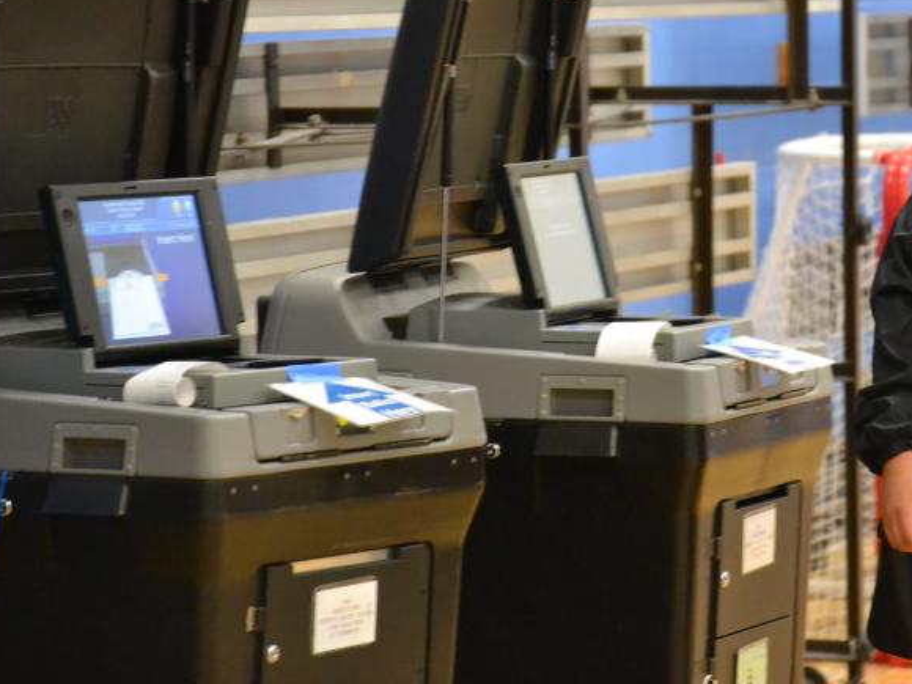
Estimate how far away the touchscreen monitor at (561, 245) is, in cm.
607.8
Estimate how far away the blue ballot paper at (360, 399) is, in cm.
465.8
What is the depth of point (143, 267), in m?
5.00
